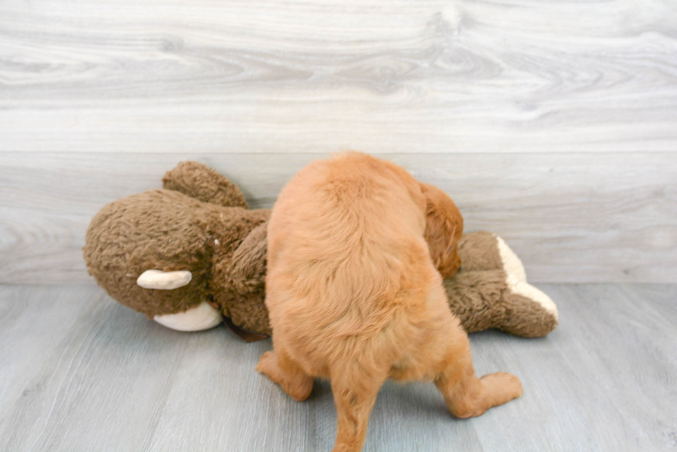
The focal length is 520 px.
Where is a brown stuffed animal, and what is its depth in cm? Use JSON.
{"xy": [225, 261], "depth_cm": 52.9}
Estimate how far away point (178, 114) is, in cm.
57.0
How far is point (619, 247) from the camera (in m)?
0.648
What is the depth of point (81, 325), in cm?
58.7
